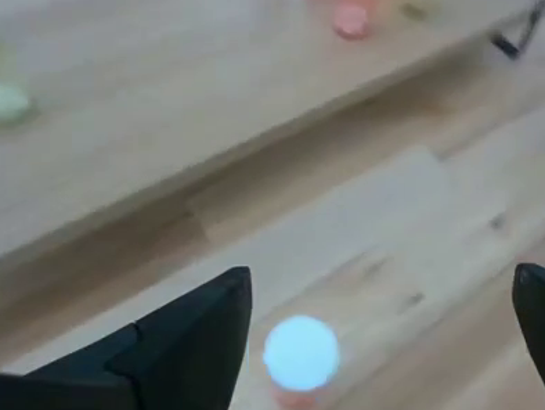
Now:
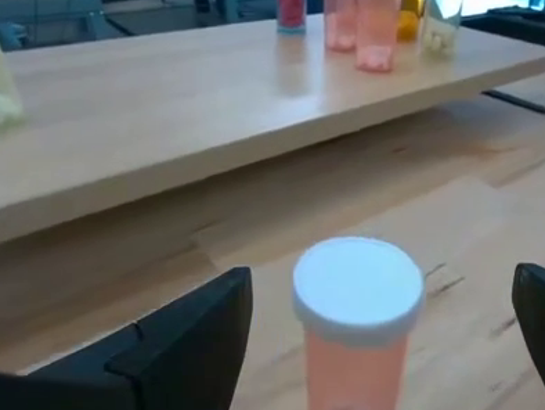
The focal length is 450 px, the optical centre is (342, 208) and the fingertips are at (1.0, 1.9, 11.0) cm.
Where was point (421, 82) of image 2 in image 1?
[389, 61]
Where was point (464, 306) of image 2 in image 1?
[388, 281]
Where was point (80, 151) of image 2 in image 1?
[95, 159]
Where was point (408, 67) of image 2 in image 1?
[384, 27]
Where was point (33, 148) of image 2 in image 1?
[53, 154]
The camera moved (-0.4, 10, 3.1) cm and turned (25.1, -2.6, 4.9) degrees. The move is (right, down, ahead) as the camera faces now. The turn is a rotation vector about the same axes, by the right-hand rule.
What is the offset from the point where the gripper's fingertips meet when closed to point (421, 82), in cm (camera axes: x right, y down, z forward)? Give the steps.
In image 1: (389, 61)
Lens distortion: small
Corrected for the turn = (389, 61) rotated by (-25.1, 2.6, -4.9) degrees = (404, 259)
Parallax in y = 259 - 82 = 177 px
Pixels from centre = 259 - 208 = 51 px
Depth = (focal length * move down - pixels from centre * move ahead) / parallax = (450 * 10 - 51 * 3.1) / 177 = (4500 - 158.1) / 177 = 4341.9 / 177 = 24.5 cm
Right of the camera = (x - centre x) * depth / focal length = (421 - 342) * 24.5 / 450 = 4.3 cm
Down from the camera = (y - centre y) * depth / focal length = (82 - 208) * 24.5 / 450 = -6.9 cm
From the fingertips = (right, down, depth) - fingertips = (4.3, -6.9, 24.5) - (1.0, 1.9, 11.0) = (3.3, -8.8, 13.5) cm
Between the fingers? no
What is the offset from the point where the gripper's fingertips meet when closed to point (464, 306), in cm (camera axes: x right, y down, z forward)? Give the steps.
In image 1: (388, 281)
Lens distortion: small
Corrected for the turn = (388, 281) rotated by (-25.1, 2.6, -4.9) degrees = (437, 510)
Parallax in y = 510 - 306 = 204 px
Pixels from centre = 510 - 208 = 302 px
Depth = (focal length * move down - pixels from centre * move ahead) / parallax = (450 * 10 - 302 * 3.1) / 204 = (4500 - 936.2) / 204 = 3563.8 / 204 = 17.5 cm
Right of the camera = (x - centre x) * depth / focal length = (464 - 342) * 17.5 / 450 = 4.7 cm
Down from the camera = (y - centre y) * depth / focal length = (306 - 208) * 17.5 / 450 = 3.8 cm
From the fingertips = (right, down, depth) - fingertips = (4.7, 3.8, 17.5) - (1.0, 1.9, 11.0) = (3.7, 1.9, 6.5) cm
Between the fingers? no
